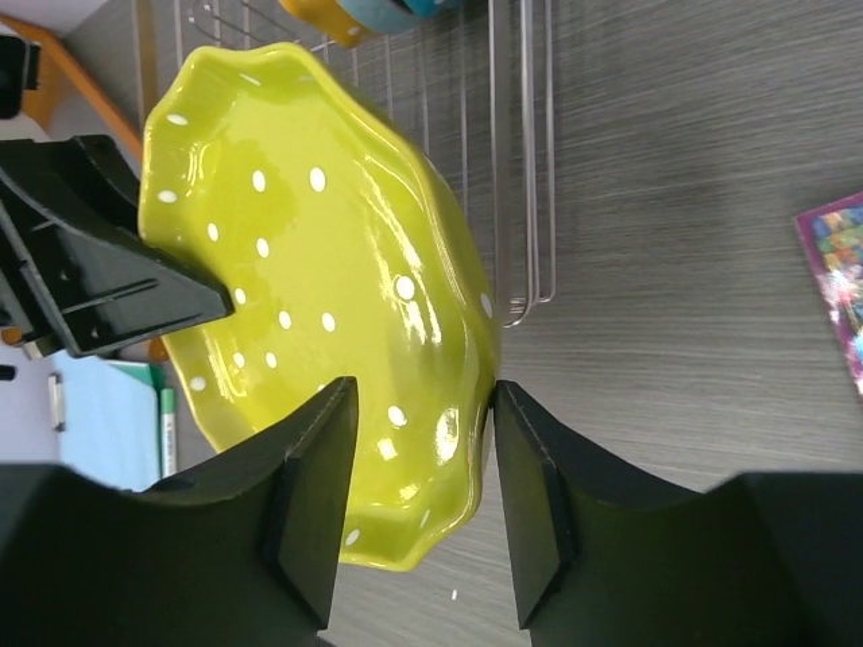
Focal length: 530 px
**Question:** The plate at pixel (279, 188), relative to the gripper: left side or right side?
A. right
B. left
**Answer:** B.

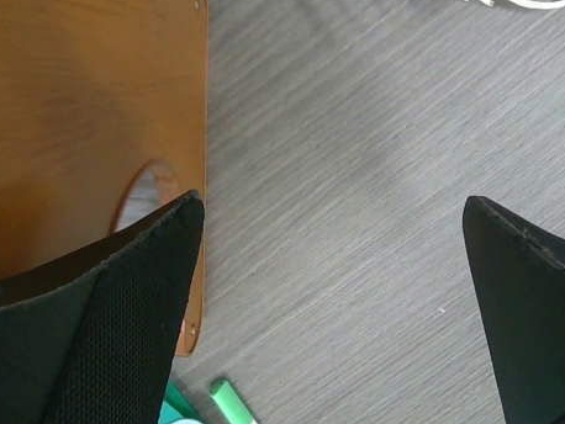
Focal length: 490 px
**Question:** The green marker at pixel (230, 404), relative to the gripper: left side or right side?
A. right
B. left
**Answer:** B.

